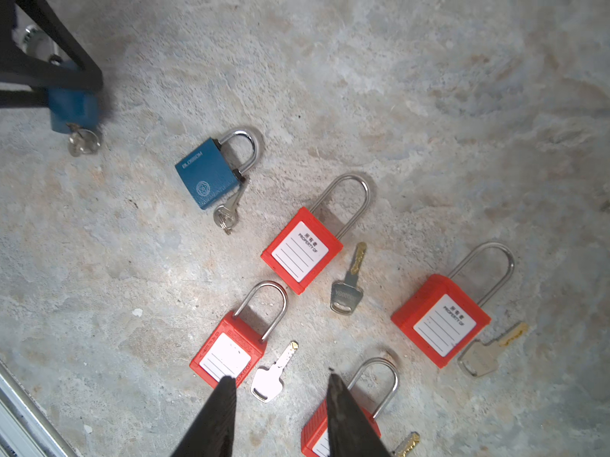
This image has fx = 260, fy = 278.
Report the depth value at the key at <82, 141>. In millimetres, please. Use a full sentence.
The distance from the camera to the key at <82, 141> is 188 millimetres.
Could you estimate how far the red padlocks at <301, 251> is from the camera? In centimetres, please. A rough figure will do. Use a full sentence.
The red padlocks at <301, 251> appears at a camera distance of 18 centimetres.
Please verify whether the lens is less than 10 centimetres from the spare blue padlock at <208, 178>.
No.
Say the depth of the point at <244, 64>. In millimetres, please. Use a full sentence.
From the lens, the point at <244, 64> is about 199 millimetres away.
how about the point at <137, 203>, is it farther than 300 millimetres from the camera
No.
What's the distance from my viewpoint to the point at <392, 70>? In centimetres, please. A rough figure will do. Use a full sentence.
Along the camera's viewing axis, the point at <392, 70> is 20 centimetres out.
